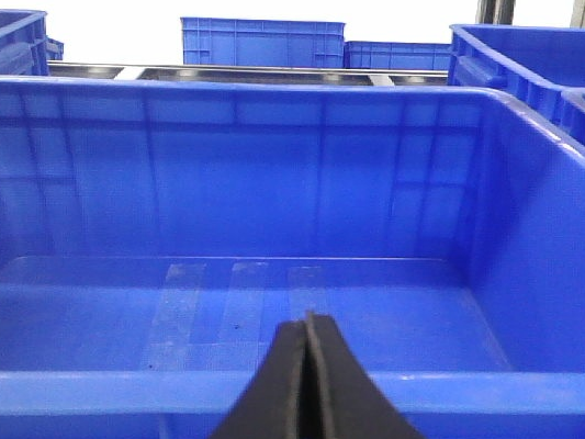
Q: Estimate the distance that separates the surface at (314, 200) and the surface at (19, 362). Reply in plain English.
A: Around 25.1 centimeters.
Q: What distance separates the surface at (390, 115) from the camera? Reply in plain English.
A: It's 43.0 centimeters away.
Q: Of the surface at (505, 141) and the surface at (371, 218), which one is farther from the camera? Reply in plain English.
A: I think the surface at (371, 218).
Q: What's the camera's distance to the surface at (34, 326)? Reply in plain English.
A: Maybe 40.8 centimeters.
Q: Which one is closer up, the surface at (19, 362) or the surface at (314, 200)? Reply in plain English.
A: That would be the surface at (19, 362).
